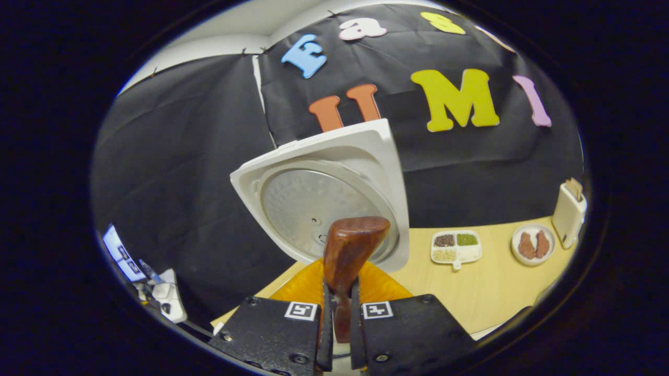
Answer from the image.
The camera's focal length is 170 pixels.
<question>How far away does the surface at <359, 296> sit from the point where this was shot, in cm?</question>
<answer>roughly 7.8 cm</answer>
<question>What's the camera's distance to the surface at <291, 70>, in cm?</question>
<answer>roughly 60.0 cm</answer>
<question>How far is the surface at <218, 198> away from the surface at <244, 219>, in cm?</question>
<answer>roughly 19.6 cm</answer>
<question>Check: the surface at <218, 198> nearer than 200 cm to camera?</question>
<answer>yes</answer>
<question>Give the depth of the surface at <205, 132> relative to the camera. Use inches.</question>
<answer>roughly 26.3 in</answer>
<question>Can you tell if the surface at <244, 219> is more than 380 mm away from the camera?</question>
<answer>yes</answer>
